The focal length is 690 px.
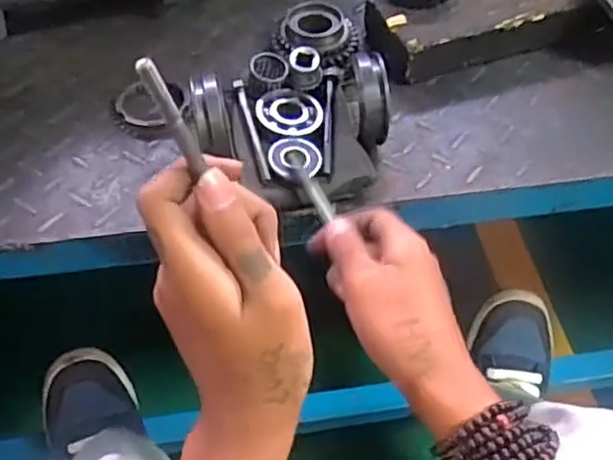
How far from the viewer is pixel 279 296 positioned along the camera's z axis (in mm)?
326

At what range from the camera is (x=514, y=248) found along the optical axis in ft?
4.148

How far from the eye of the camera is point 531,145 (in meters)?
0.553

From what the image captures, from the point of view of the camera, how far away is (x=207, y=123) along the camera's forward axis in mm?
483

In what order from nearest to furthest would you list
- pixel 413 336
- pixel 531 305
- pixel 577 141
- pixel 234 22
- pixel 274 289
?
pixel 274 289, pixel 413 336, pixel 577 141, pixel 234 22, pixel 531 305

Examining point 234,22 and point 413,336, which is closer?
point 413,336

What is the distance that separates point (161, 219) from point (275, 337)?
0.077 meters

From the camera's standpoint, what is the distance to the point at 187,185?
321 mm

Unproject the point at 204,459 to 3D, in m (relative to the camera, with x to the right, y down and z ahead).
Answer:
(-0.051, 0.116, 0.345)

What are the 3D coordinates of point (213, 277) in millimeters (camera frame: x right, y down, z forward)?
(-43, 22, 317)

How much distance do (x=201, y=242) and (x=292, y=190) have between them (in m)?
0.188

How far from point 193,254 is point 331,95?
10.64 inches

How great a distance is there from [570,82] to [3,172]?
479mm

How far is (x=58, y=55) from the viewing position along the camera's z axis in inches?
24.13

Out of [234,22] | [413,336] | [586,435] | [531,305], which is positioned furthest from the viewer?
[531,305]

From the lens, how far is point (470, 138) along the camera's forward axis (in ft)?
1.831

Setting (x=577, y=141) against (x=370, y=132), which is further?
(x=577, y=141)

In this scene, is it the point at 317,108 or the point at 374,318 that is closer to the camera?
the point at 374,318

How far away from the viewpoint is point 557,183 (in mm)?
532

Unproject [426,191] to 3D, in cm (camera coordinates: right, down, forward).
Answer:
(9.1, -2.9, 52.3)

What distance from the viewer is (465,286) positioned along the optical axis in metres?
1.259

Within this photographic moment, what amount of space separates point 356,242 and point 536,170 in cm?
18.6

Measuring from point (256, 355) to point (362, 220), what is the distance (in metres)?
0.164
